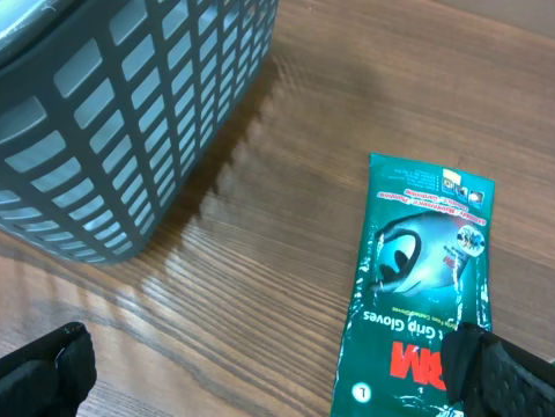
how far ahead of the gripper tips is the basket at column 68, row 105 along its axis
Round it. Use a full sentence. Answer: Projected onto the approach axis, the distance from the fingertips to the basket comes to 10cm.
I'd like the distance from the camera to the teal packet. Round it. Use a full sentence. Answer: From where the picture was taken, the teal packet is about 35cm away.
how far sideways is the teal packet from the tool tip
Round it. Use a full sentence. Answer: The arm's lateral step to align the jaws with the teal packet is 14cm to the right.
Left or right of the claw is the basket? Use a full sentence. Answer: The side of the gripper that the basket is on is the left.
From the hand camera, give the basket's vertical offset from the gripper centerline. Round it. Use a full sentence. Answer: The TCP, moving up or down in the tool frame to center on the basket, needs to go 4cm up.
